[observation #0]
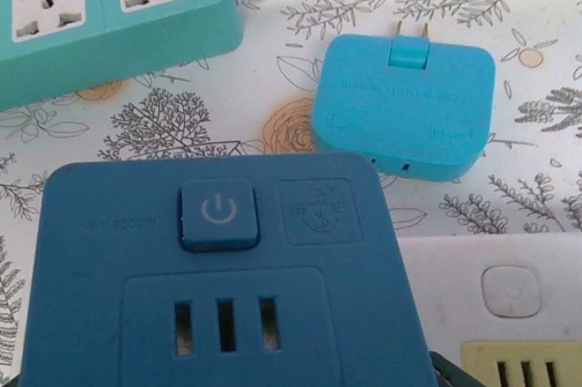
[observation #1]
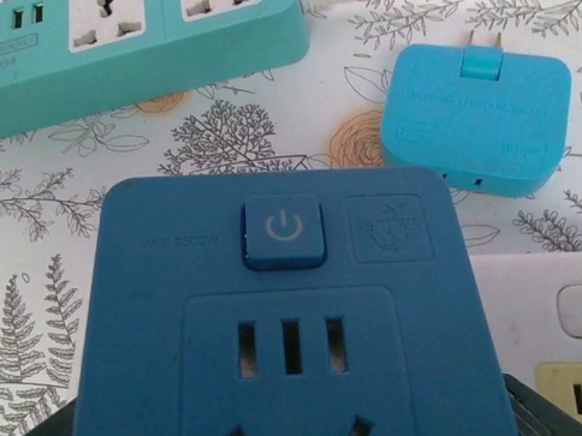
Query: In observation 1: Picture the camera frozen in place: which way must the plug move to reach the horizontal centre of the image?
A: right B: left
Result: B
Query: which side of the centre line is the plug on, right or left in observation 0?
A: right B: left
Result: A
